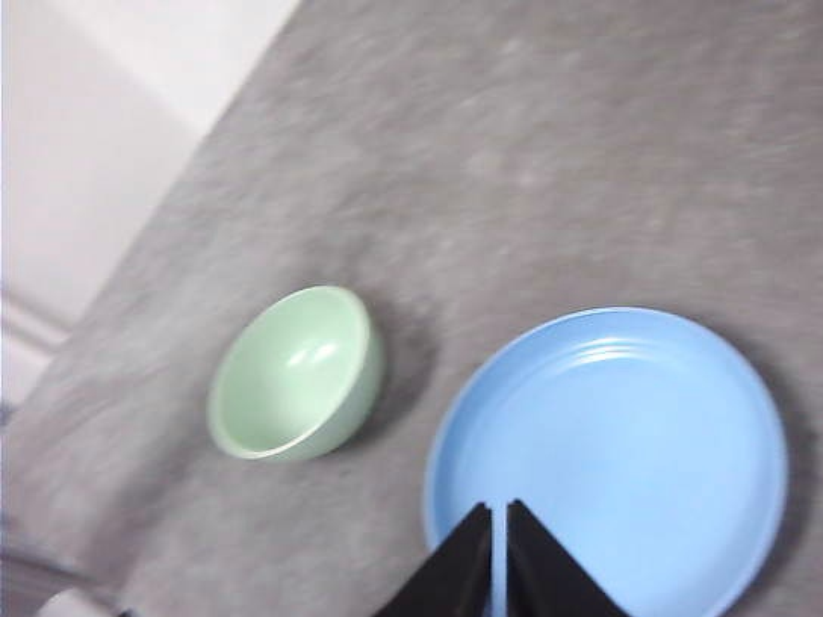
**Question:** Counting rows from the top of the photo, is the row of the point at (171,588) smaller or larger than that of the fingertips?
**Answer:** The row number is larger for the point at (171,588).

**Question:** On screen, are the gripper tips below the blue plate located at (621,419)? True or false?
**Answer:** True.

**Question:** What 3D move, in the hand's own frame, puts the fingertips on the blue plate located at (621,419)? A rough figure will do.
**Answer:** The fingertips will meet the blue plate located at (621,419) after a gripper-frame move of 7 cm to the right, 10 cm down and 25 cm forward.

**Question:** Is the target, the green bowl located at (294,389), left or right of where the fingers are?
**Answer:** From what I can see, left.

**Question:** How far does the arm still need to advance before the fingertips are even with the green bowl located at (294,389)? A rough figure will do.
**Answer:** The green bowl located at (294,389) is 39 cm ahead.

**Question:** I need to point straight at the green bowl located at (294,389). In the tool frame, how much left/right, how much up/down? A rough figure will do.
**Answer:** The sideways and vertical offset from the gripper's axis to the green bowl located at (294,389) is 16 cm to the left and 14 cm down.

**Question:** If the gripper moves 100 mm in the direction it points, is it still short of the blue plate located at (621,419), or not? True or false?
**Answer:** true

